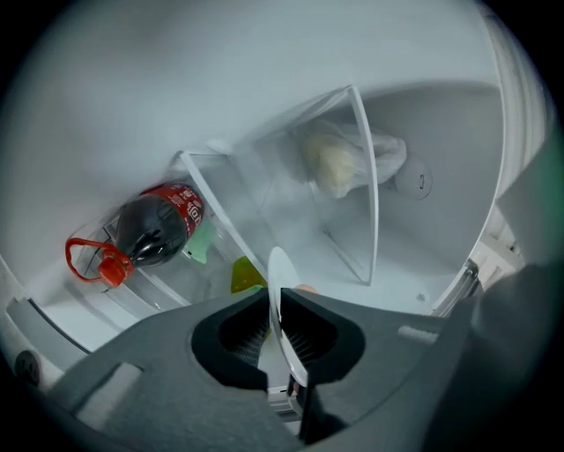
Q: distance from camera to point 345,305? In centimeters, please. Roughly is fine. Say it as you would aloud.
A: seven centimetres
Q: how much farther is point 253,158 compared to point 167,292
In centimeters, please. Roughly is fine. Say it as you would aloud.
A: nineteen centimetres
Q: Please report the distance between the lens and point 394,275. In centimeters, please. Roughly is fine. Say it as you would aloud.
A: twenty-eight centimetres
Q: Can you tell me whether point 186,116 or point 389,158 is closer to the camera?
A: point 186,116
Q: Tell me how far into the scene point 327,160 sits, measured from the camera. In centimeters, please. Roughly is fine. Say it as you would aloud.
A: twenty-seven centimetres
